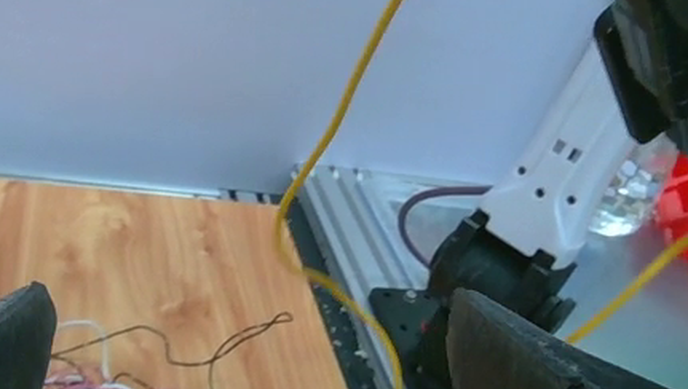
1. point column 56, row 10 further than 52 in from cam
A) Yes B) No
B) No
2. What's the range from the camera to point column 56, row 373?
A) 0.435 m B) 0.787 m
A) 0.435 m
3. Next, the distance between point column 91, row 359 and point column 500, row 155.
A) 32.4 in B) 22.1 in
B) 22.1 in
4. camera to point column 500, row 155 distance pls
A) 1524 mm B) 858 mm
B) 858 mm
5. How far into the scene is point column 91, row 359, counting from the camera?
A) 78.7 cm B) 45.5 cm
B) 45.5 cm
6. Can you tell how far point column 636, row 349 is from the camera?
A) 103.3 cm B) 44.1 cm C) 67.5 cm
C) 67.5 cm
